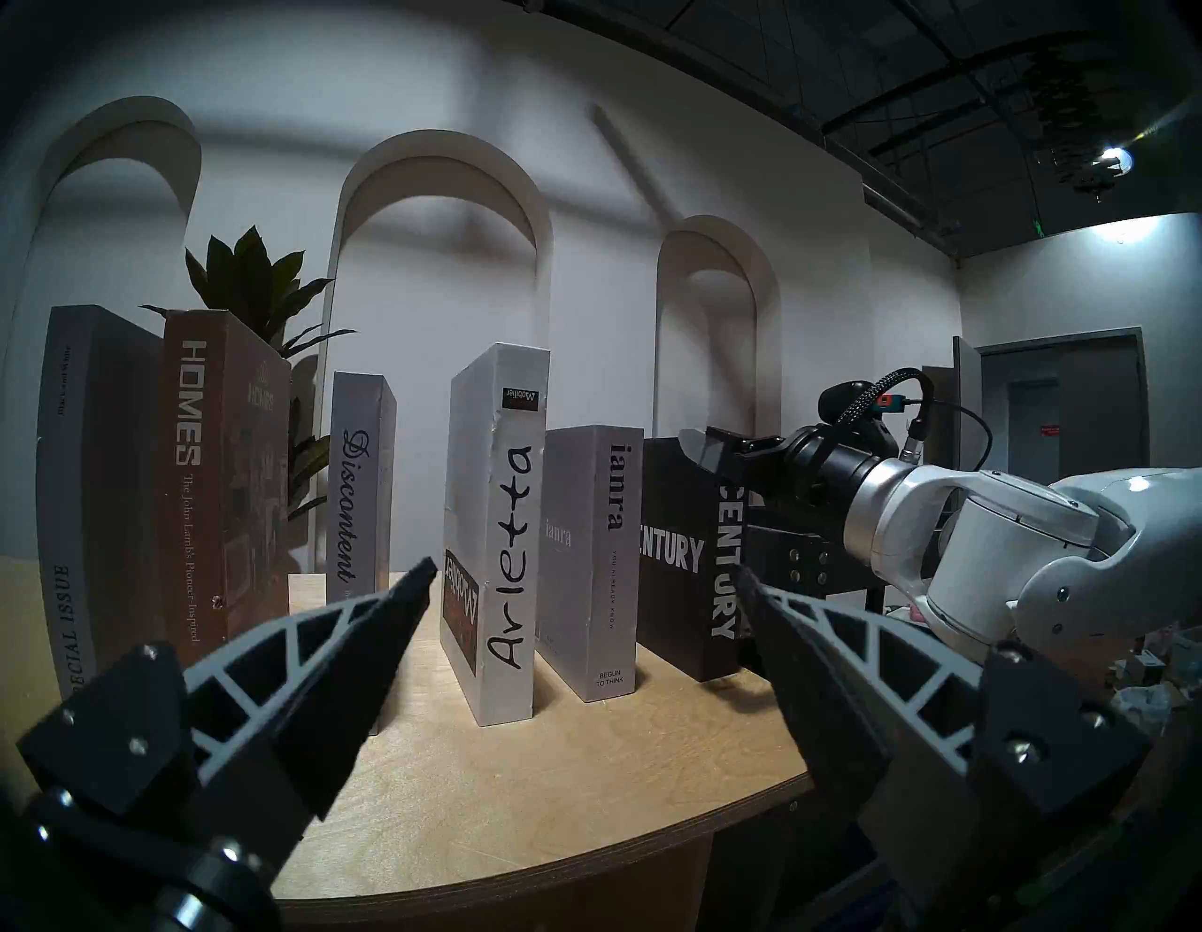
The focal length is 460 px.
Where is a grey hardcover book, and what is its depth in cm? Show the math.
Pixel: (590, 464)
Edge pixels: (584, 700), (594, 425)
Size in pixels = √((594 − 584)² + (700 − 425)²) = 275 px
Real size ≈ 22.0 cm
Distance from the camera = focal length × real size ÷ size in pixels = 460 × 22.0 ÷ 275 = 36.8 cm
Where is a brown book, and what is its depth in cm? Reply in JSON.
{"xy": [223, 402], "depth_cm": 24.6}
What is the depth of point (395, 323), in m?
1.70
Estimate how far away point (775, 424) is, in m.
2.33
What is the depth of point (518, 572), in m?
0.32
